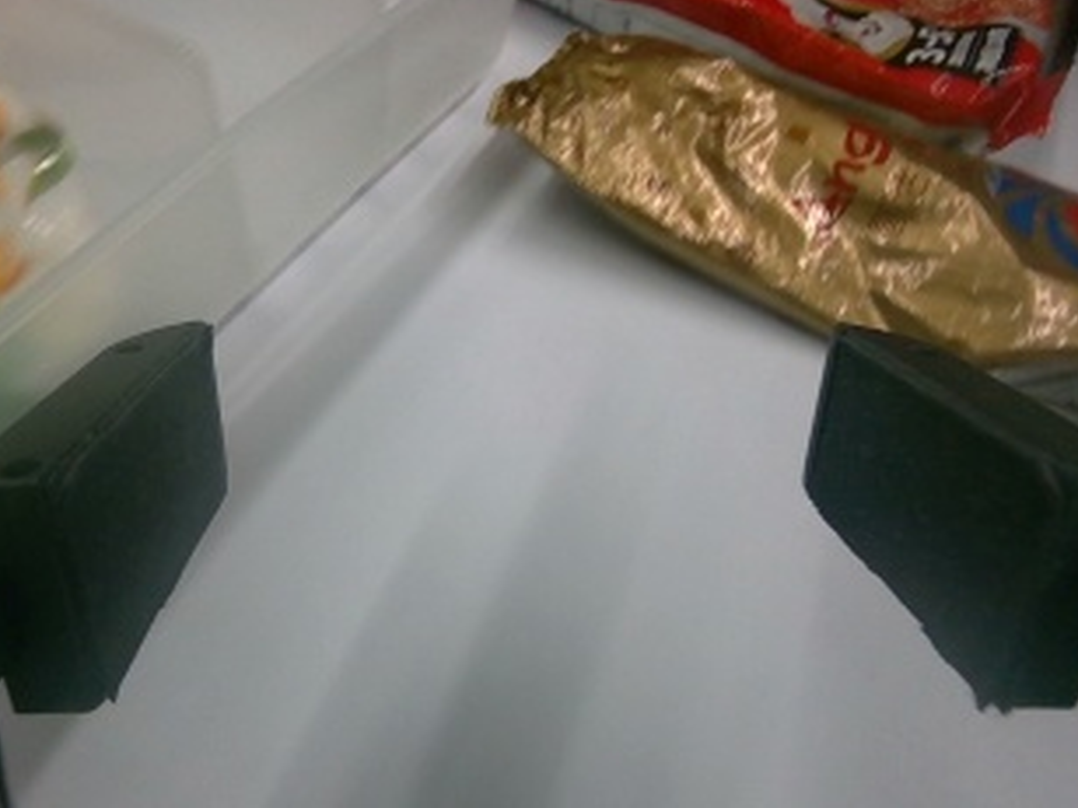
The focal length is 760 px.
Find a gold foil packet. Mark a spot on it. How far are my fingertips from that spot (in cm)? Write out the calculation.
Where the fingertips would meet: pixel (502, 355), depth ≈ 10.8 cm
Gold foil packet: pixel (869, 229), depth ≈ 18.7 cm
Ahead = object depth − fingertip depth = 18.7 − 10.8 = 7.9 cm
Right of the fingertips ≈ 9.4 cm
Down from the fingertips ≈ -3.5 cm
Total distance = √(ahead² + right² + down²) = √(7.9² + 9.4² + (-3.5)²) = 12.8 cm
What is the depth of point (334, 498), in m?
0.153
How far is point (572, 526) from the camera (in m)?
0.157
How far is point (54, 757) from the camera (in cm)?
11.9
